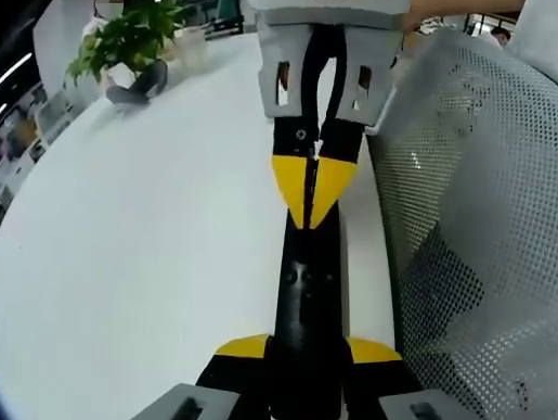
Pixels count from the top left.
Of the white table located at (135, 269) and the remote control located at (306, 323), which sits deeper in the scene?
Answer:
The white table lies farther out.
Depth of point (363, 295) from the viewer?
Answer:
5 in or so.
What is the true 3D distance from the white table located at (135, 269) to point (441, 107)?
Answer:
Around 12 in, point to point.
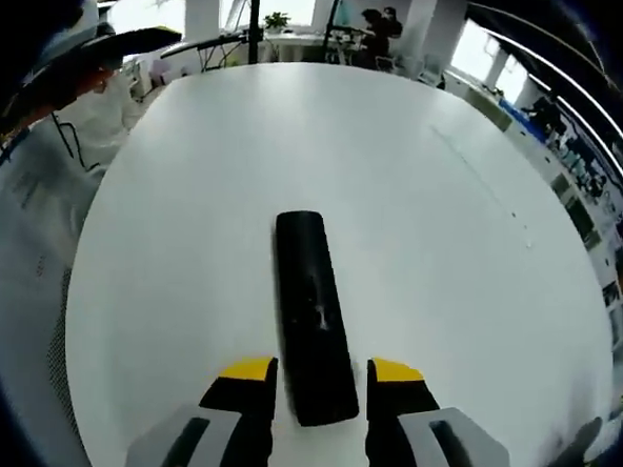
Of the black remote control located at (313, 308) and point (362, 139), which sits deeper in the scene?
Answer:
Point (362, 139) lies farther out.
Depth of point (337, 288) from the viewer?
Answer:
6 in or so.
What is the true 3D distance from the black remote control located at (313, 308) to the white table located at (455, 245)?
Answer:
Around 7 in, point to point.
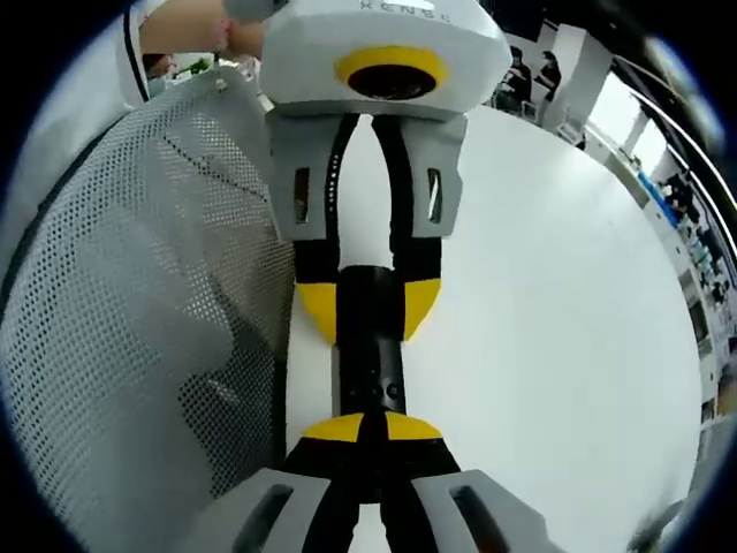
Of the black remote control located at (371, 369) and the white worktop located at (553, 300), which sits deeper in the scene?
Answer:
The white worktop lies farther out.
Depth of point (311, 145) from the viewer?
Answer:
4 in or so.
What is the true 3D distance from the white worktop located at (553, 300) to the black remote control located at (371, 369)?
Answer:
Around 7 in, point to point.
